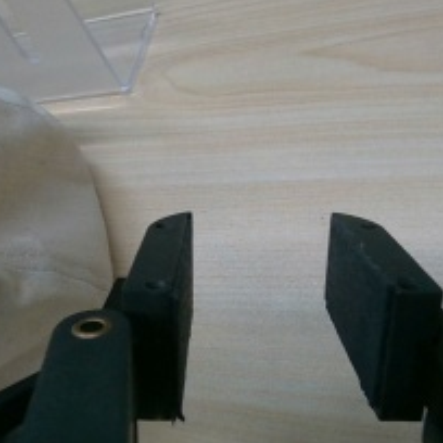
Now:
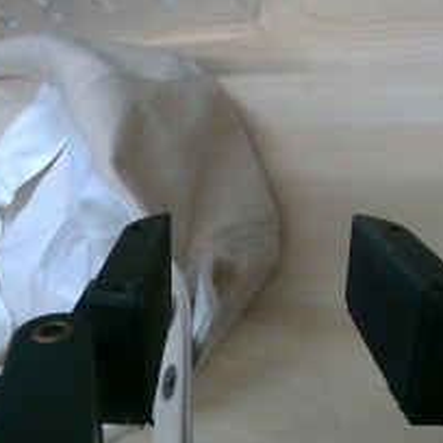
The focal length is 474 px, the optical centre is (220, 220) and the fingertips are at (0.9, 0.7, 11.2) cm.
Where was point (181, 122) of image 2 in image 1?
out of view
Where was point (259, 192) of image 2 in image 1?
[90, 239]
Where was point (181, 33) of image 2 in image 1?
[49, 106]
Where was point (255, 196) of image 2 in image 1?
[80, 239]
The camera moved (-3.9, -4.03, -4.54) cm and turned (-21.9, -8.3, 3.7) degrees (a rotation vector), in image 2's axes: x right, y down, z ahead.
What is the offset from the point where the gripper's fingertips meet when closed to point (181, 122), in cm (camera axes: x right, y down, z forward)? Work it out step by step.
Same point in image 1: out of view, so can't triangulate
Depth by eye ≈ 18.0 cm
Right of the camera = (x - centre x) · depth / focal length = (181 - 220) · 18.0 / 474 = -1.5 cm
Down from the camera = (y - centre y) · depth / focal length = (122 - 220) · 18.0 / 474 = -3.7 cm
From the fingertips = (right, down, depth) - fingertips = (-1.5, -3.7, 18.0) - (0.9, 0.7, 11.2) = (-2.4, -4.4, 6.8) cm
Would closing now pinch that exact spot? no
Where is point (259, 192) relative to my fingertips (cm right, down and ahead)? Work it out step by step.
Same point in image 1: (90, 239)
Lens distortion: small
Without the rotation = (90, 239) rotated by (21.9, 8.3, -3.7) degrees = (153, 60)
Parallax in y = 60 - 192 = -132 px
Pixels from centre = 60 - 220 = -160 px
Depth = (focal length · move down - pixels from centre · move ahead) / parallax = (474 · (-4.03) - (-160) · (-4.54)) / (-132) = (-1910.22 - 726.4) / (-132) = -2636.62 / (-132) = 20.0 cm
Right of the camera = (x - centre x) · depth / focal length = (259 - 220) · 20.0 / 474 = 1.6 cm
Down from the camera = (y - centre y) · depth / focal length = (192 - 220) · 20.0 / 474 = -1.2 cm
From the fingertips = (right, down, depth) - fingertips = (1.6, -1.2, 20.0) - (0.9, 0.7, 11.2) = (0.7, -1.9, 8.8) cm
Would closing now pinch that exact spot? no
